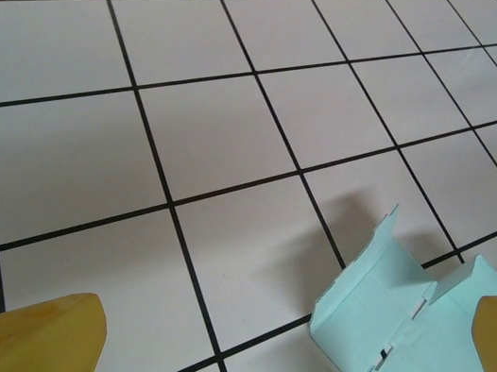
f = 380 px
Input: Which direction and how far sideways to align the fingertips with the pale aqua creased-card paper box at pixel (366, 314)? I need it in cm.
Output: 5.4 centimeters right
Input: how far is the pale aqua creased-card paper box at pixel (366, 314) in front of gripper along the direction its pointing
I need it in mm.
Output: About 116 millimeters
